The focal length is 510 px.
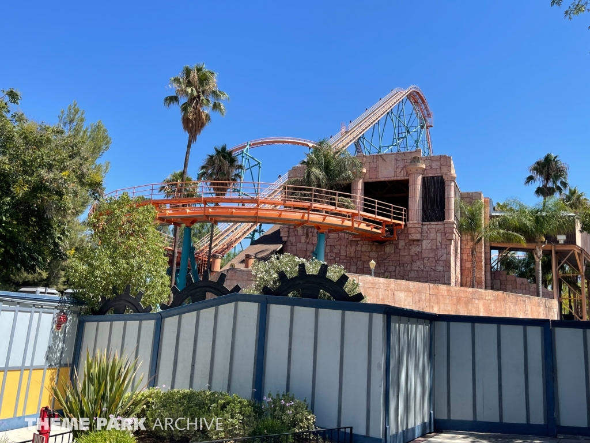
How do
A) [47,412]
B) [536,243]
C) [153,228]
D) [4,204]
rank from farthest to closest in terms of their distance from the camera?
[536,243] > [4,204] > [153,228] > [47,412]

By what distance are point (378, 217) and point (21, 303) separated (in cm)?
1909

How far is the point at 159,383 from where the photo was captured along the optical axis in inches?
376

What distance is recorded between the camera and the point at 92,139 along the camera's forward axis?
2720 centimetres

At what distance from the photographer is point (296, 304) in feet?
27.8

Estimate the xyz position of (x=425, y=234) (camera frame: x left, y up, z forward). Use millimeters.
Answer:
(-7059, -701, 27391)

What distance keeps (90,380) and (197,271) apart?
75.3 feet

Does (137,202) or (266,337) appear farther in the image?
(137,202)

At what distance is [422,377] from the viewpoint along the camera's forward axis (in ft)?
29.0

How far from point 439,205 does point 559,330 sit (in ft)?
62.8

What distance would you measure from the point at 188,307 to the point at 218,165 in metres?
22.4

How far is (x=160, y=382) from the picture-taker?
953cm

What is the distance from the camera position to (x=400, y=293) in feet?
67.1

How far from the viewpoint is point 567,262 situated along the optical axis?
3553 centimetres

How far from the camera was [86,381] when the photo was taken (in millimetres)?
7387

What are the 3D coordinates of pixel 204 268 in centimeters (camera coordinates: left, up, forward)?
(565, -292, 3150)

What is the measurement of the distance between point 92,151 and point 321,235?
12892 mm

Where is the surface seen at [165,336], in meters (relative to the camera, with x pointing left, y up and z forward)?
(2.49, -2.20, 9.71)

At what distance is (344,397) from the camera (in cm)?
780

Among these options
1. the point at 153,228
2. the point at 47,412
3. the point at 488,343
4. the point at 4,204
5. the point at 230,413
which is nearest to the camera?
the point at 47,412

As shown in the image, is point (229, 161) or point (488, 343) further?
point (229, 161)

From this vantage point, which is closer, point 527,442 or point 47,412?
point 47,412

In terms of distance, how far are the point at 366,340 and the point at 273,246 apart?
2208cm
